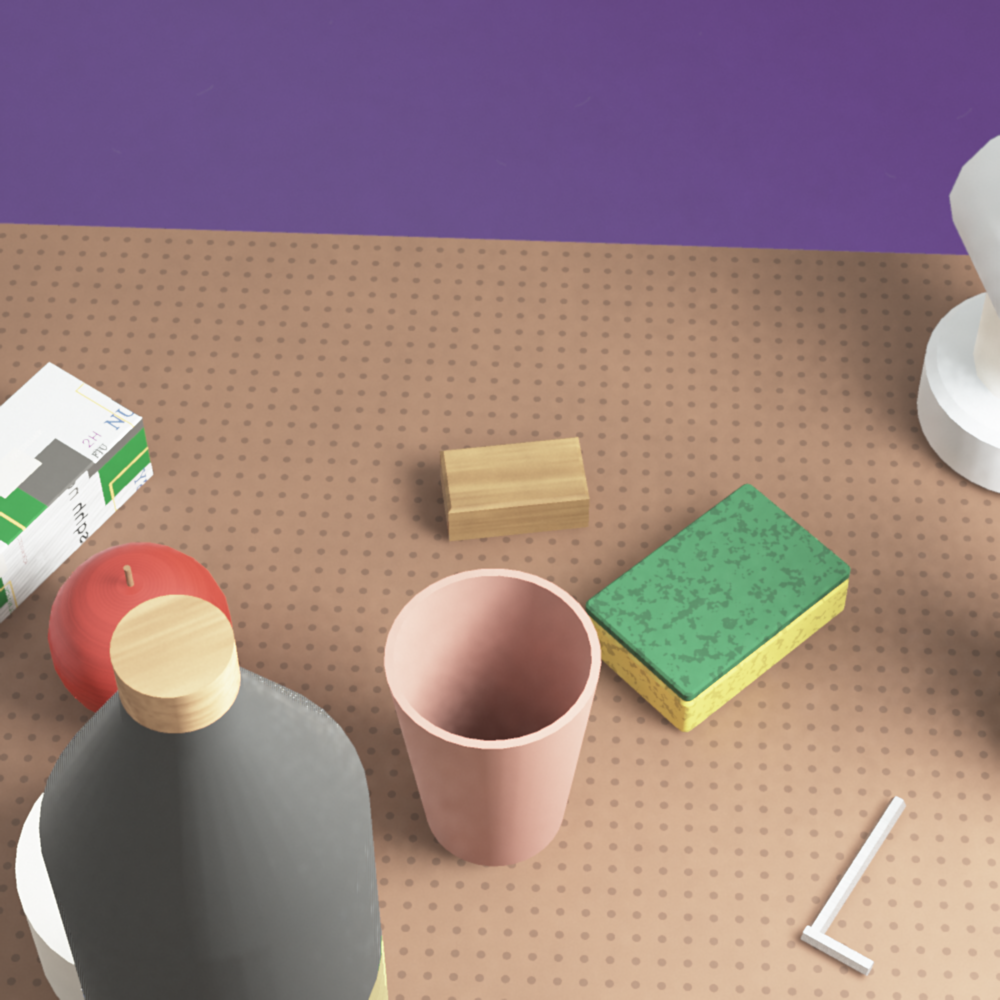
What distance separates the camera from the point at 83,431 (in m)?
1.01

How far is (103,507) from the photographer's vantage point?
102.0 cm

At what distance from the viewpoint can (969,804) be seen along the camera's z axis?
0.94 metres

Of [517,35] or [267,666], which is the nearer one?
[267,666]

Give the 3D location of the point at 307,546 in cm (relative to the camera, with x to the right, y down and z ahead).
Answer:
(-7.7, 1.9, 101.9)

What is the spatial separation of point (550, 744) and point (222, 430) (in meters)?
0.27

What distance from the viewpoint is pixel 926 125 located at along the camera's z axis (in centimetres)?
245.2

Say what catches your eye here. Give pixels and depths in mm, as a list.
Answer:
- sponge (717,606): 966 mm
- hex key (845,889): 917 mm

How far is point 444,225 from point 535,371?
131.9 centimetres

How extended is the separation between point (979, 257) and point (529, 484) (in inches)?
7.71

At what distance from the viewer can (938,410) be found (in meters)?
1.02

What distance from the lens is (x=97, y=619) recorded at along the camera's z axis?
0.93 meters

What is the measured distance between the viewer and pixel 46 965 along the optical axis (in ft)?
2.90

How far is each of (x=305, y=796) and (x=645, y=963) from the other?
0.946ft

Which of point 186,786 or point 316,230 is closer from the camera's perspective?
point 186,786

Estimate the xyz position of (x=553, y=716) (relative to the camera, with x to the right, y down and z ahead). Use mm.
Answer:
(19, 79, 926)

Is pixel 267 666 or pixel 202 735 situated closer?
pixel 202 735

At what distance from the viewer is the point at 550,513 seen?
3.319 feet
